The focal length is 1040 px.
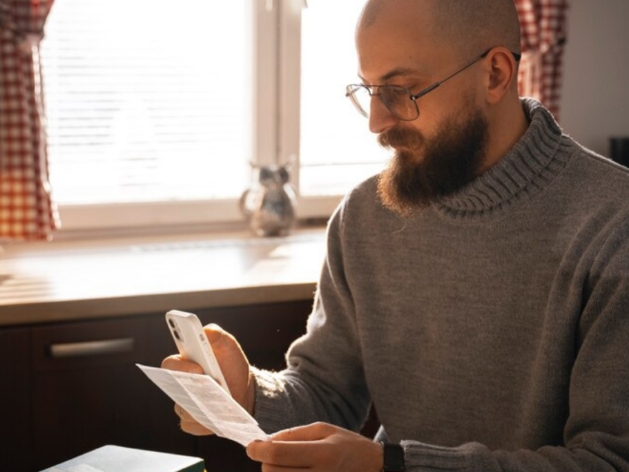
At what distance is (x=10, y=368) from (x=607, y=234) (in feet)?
3.88

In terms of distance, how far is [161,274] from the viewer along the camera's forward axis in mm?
2288

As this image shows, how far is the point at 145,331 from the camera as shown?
2.10 meters

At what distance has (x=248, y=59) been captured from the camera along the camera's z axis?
293 cm

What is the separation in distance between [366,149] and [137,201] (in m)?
0.73

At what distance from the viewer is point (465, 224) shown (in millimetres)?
1577

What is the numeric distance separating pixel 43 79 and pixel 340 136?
92 cm

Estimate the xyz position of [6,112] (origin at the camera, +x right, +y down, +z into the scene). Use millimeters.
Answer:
(-741, -298, 2497)

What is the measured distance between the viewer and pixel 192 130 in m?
2.88

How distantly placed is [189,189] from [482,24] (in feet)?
4.91

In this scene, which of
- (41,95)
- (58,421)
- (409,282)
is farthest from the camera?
(41,95)

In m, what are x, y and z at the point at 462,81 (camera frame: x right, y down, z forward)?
(0.22, -0.23, 1.54)

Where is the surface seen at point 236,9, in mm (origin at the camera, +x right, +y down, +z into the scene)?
(-218, -634, 2910)

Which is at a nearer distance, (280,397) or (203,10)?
(280,397)

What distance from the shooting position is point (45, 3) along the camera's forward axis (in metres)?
2.53

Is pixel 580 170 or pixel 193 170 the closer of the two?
pixel 580 170

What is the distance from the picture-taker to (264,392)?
1557 mm

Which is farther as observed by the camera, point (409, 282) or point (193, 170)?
point (193, 170)

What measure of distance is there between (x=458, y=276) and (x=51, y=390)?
2.99 ft

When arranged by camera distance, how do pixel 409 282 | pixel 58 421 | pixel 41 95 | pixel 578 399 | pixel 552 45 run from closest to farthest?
pixel 578 399 → pixel 409 282 → pixel 58 421 → pixel 41 95 → pixel 552 45

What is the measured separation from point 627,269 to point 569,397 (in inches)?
8.0

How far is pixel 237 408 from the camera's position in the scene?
128 centimetres

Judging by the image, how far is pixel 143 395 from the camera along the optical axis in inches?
84.1
